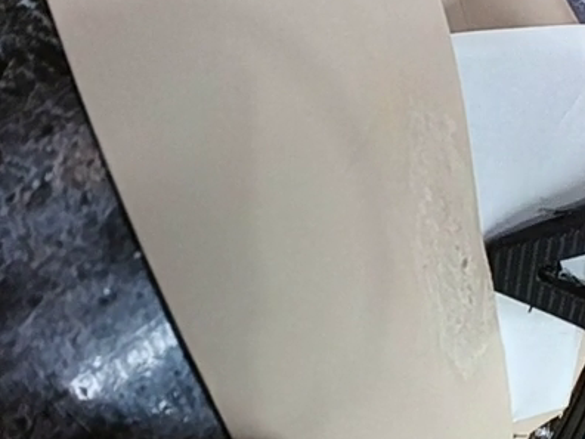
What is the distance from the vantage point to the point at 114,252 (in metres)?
0.07

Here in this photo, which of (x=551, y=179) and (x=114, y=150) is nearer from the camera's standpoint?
(x=114, y=150)

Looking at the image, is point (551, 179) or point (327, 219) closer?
point (327, 219)

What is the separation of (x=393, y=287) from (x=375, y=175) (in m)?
0.03

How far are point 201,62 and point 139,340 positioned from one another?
0.05m

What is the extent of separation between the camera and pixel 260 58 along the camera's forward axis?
89 millimetres

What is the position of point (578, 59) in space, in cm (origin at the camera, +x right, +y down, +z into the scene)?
(7.5, -4.1, 11.3)

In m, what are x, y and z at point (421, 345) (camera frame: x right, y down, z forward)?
(0.034, 0.032, 0.126)

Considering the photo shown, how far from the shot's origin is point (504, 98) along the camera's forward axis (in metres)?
0.12

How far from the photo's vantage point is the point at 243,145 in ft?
0.29

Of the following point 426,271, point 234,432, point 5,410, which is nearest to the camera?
point 5,410

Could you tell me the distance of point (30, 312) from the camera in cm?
6.5

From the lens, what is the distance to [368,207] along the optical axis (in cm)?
10.9

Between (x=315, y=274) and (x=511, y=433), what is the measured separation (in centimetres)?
13.8

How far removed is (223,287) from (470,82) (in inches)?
3.54

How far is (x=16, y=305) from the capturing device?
0.06 meters

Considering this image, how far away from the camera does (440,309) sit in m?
0.13

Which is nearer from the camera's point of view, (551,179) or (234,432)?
(234,432)

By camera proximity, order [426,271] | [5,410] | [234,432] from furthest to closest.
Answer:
[426,271]
[234,432]
[5,410]

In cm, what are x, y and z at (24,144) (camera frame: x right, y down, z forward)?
(-3.7, -1.1, 6.4)

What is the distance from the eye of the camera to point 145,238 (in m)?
0.08

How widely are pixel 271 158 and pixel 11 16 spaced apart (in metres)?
0.05

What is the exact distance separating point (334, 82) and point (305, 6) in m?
0.02
